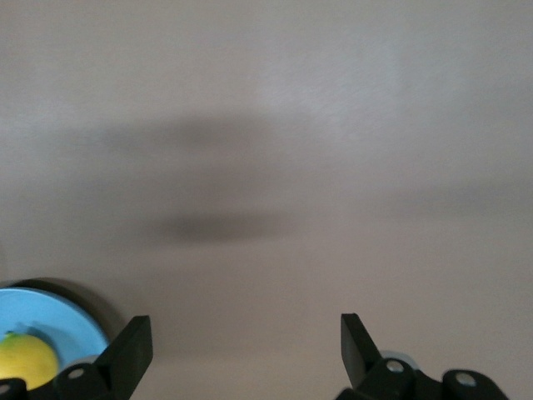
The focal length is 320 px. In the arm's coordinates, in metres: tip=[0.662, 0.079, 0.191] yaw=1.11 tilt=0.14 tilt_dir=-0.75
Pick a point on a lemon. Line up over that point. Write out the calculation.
Lemon: at (28, 358)
Going straight down, the gripper lands at: (263, 211)
Gap right in the picture ≈ -0.264 m
Gap up in the picture ≈ -0.157 m
Picture right, in the arm's axes = (cos(yaw), sin(yaw)) = (cos(1.11), sin(1.11)) = (0.445, 0.896)
Picture up, in the arm's axes = (-sin(yaw), cos(yaw)) = (-0.896, 0.445)
Move = gap right · picture right + gap up · picture up = -0.264 · (0.445, 0.896) + (-0.157) · (-0.896, 0.445) = (0.023, -0.306) m
New position = tip + move = (0.662, 0.079) + (0.023, -0.306) = (0.685, -0.227) m
Distance to move = √(0.023² + (-0.306)²) = 0.307 m
Lined up before the move (within 0.02 m)? 0.307 ≥ 0.02, so no
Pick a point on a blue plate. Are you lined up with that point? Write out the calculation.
Blue plate: at (43, 314)
Going straight down, the gripper lands at: (263, 211)
Gap right in the picture ≈ -0.266 m
Gap up in the picture ≈ -0.124 m
Picture right, in the arm's axes = (cos(yaw), sin(yaw)) = (cos(1.11), sin(1.11)) = (0.445, 0.896)
Picture up, in the arm's axes = (-sin(yaw), cos(yaw)) = (-0.896, 0.445)
Move = gap right · picture right + gap up · picture up = -0.266 · (0.445, 0.896) + (-0.124) · (-0.896, 0.445) = (-0.007, -0.294) m
New position = tip + move = (0.662, 0.079) + (-0.007, -0.294) = (0.655, -0.215) m
Distance to move = √((-0.007)² + (-0.294)²) = 0.294 m
Lined up (within 0.02 m)? 0.294 ≥ 0.02, so no
